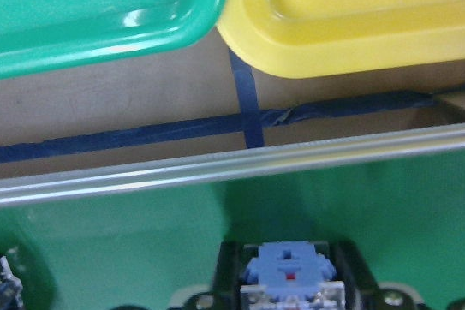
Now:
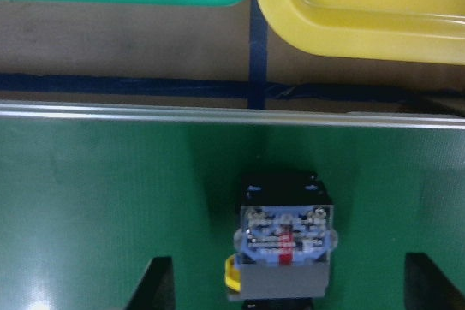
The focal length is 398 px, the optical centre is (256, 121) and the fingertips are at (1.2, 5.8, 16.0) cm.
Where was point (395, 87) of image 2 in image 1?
[407, 90]
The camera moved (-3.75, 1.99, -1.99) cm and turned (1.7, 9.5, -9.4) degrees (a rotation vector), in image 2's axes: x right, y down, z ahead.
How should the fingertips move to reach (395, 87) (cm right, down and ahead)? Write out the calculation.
In image 1: (407, 90)
Lens distortion: small
Without the rotation = (407, 90) rotated by (-1.7, -9.5, 9.4) degrees = (337, 122)
Parallax in x = 337 - 395 = -58 px
Pixels from centre = 337 - 256 = 81 px
Depth = (focal length * move right - pixels from centre * move ahead) / parallax = (398 * (-3.75) - 81 * (-1.99)) / (-58) = (-1492.5 - (-161.19)) / (-58) = -1331.31 / (-58) = 23.0 cm
Right of the camera = (x - centre x) * depth / focal length = (395 - 256) * 23.0 / 398 = 8.0 cm
Down from the camera = (y - centre y) * depth / focal length = (87 - 121) * 23.0 / 398 = -2.0 cm
Offset = (right, down, depth) - fingertips = (8.0, -2.0, 23.0) - (1.2, 5.8, 16.0) = (6.8, -7.8, 7.0) cm
Between the fingers? no
